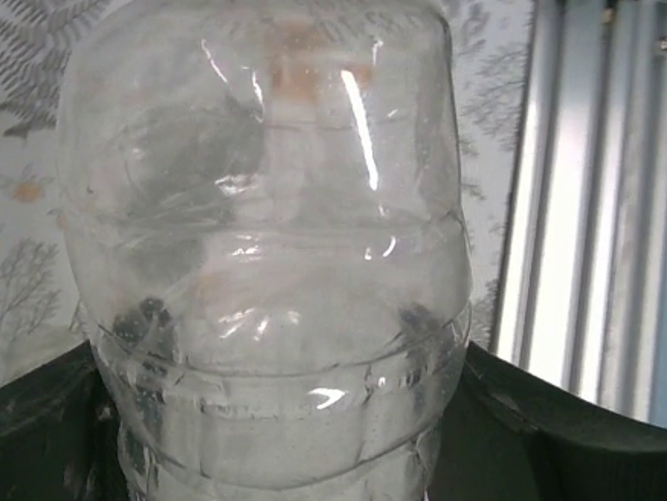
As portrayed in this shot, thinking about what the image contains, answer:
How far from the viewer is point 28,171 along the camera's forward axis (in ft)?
1.162

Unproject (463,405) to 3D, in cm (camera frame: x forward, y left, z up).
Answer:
(10.0, -2.1, -2.5)

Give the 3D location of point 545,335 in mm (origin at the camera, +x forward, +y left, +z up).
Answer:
(356, -121, -49)

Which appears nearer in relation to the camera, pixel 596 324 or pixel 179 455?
pixel 179 455

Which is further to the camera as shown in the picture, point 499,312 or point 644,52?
point 644,52

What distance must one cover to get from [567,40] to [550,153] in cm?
7.4

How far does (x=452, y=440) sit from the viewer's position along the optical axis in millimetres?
107

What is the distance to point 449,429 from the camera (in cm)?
10.8

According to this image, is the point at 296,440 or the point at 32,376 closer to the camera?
the point at 296,440

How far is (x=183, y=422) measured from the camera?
6.4 centimetres

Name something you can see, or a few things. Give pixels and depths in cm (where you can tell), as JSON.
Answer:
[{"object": "clear bottle", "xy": [269, 179]}, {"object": "aluminium rail", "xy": [591, 179], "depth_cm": 36.9}]

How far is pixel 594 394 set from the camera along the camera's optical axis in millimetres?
354

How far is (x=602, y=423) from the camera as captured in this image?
78 millimetres

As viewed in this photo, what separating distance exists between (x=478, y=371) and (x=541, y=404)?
16 millimetres

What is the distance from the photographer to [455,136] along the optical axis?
0.364 metres

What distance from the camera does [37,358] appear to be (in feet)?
1.109

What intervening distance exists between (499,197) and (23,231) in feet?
0.948

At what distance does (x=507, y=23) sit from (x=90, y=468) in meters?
0.367
